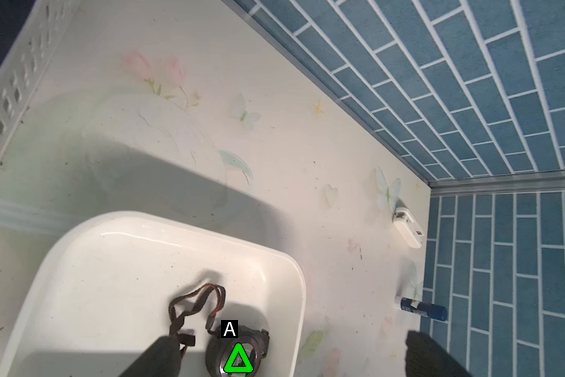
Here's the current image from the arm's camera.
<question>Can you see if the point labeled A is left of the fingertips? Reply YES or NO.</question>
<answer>YES</answer>
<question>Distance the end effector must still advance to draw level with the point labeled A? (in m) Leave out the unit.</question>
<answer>0.121</answer>
